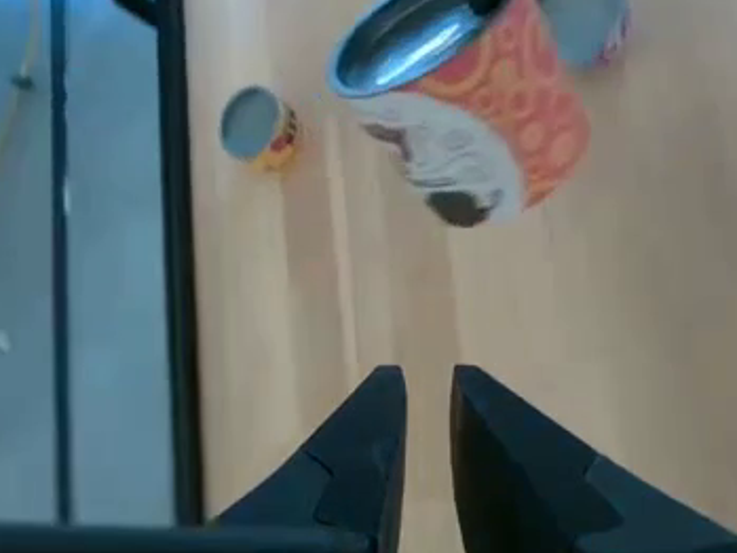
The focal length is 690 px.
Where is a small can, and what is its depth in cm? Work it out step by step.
Pixel: (258, 125)
Edge pixels: (227, 107), (295, 150)
Apparent size = sqrt((295 - 227)^2 + (150 - 107)^2) = 80 px
Real size ≈ 7.2 cm
Distance = focal length * real size / apparent size = 690 * 7.2 / 80 = 62.1 cm
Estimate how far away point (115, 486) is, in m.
1.803
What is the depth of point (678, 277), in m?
0.424
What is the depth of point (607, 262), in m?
0.446
